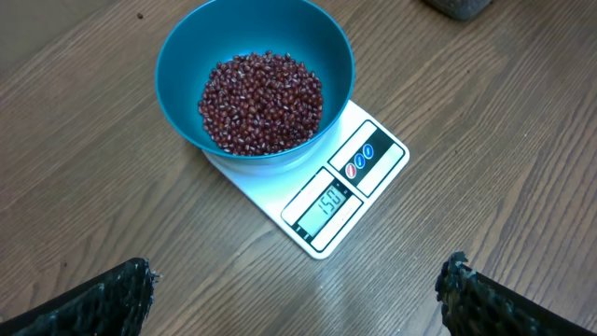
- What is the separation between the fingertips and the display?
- roughly 21.0 cm
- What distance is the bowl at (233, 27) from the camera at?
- roughly 30.2 cm
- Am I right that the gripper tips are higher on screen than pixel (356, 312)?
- yes
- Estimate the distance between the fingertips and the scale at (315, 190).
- roughly 21.0 cm
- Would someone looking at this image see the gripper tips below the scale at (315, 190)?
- yes
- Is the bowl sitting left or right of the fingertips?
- left
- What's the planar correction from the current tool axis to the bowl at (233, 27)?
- left: 6.6 cm; up: 6.6 cm
